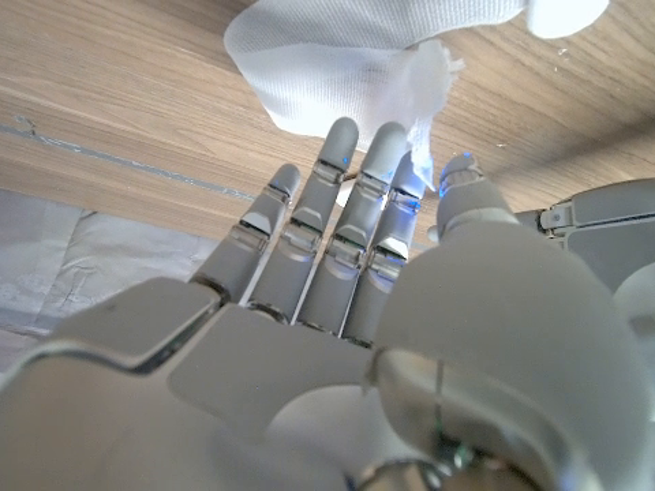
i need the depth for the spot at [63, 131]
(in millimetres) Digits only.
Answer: 296
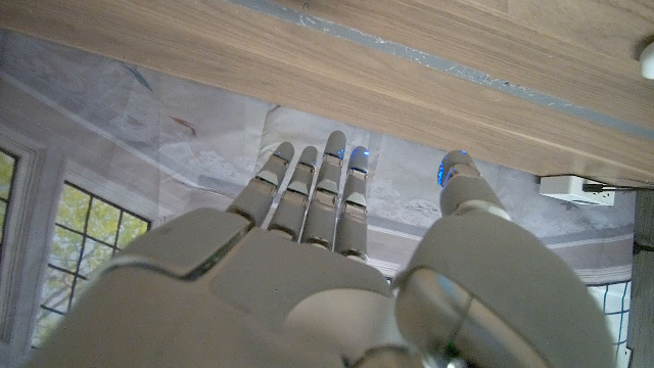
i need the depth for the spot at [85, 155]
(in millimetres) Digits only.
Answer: 421
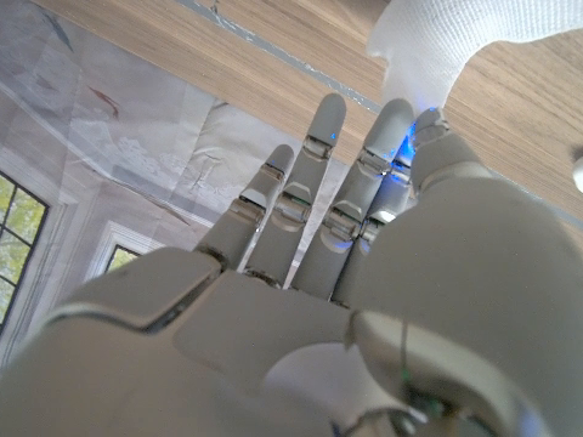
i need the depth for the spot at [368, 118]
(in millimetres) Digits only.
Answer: 290
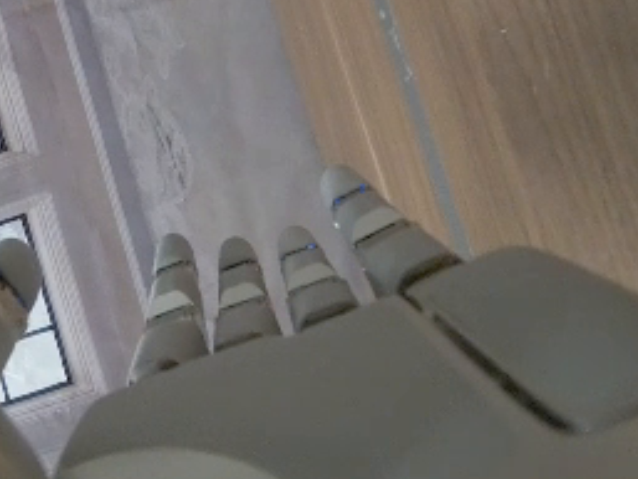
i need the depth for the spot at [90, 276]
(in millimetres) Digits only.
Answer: 516
